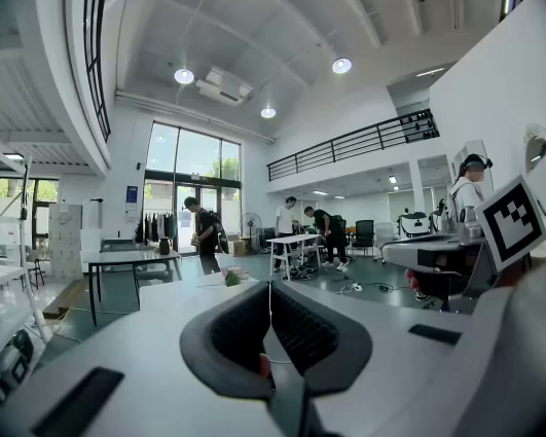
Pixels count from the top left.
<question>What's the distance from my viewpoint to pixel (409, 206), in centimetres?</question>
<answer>~602.4 centimetres</answer>
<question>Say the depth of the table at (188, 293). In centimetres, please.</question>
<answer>~82.4 centimetres</answer>
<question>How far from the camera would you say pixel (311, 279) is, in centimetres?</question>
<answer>~299.1 centimetres</answer>
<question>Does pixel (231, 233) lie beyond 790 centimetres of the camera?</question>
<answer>No</answer>
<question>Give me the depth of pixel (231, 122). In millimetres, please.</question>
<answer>~5435 millimetres</answer>
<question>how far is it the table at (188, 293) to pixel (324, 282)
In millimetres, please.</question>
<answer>~2538 millimetres</answer>
